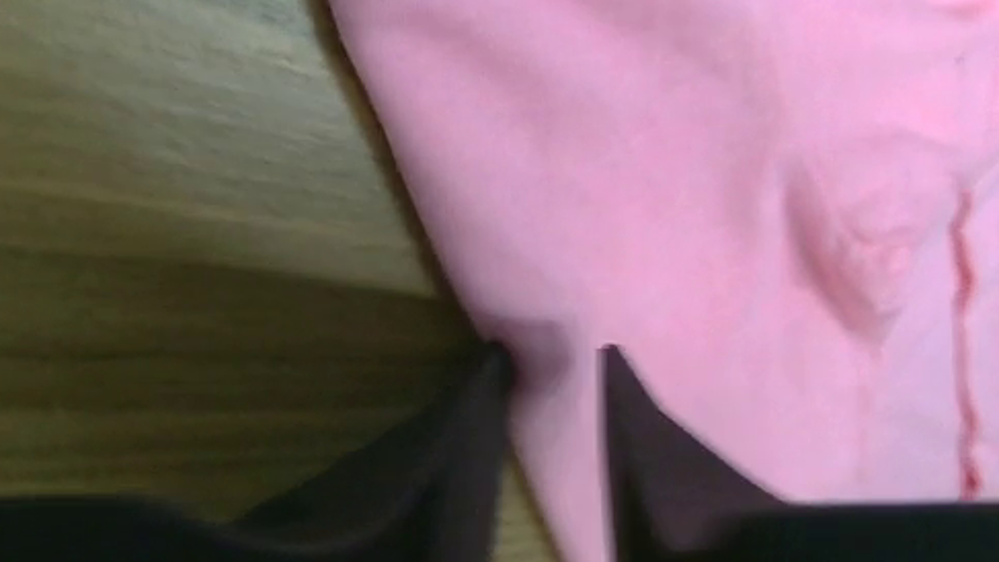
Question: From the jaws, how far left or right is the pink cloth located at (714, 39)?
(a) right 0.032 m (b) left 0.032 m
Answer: a

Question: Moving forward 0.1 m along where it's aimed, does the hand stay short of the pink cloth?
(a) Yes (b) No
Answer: b

